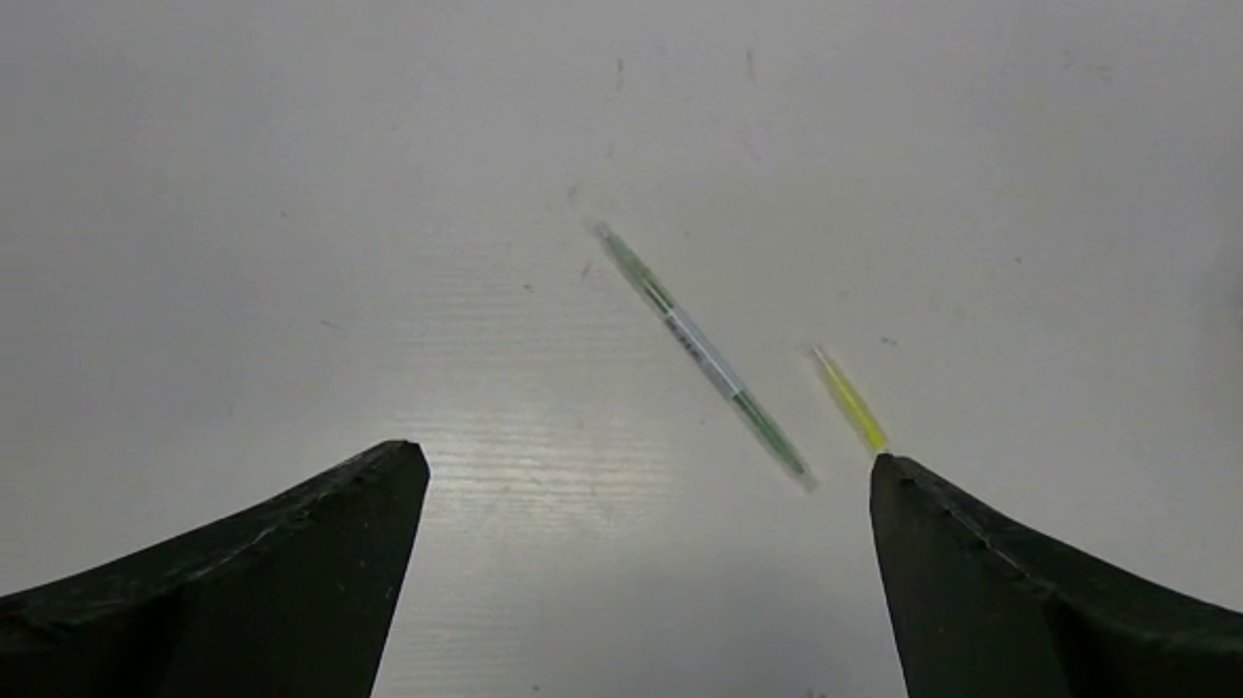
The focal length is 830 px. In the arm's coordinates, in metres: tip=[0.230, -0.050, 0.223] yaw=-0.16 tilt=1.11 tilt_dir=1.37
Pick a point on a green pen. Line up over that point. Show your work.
Green pen: at (678, 319)
Where the gripper would land: (626, 523)
Error right in the image: about 0.022 m
Error up in the image: about 0.091 m
Image right, in the arm's axes = (cos(yaw), sin(yaw)) = (cos(-0.16), sin(-0.16)) = (0.987, -0.159)
Image up, in the arm's axes = (-sin(yaw), cos(yaw)) = (0.159, 0.987)
Move = error right * image right + error up * image up = 0.022 * (0.987, -0.159) + 0.091 * (0.159, 0.987) = (0.036, 0.086) m
Goal = tip + move = (0.230, -0.050) + (0.036, 0.086) = (0.266, 0.036) m
Length of the move = sqrt(0.036^2 + 0.086^2) = 0.093 m
Lined up already (within 0.02 m)? 0.093 >= 0.02, so no
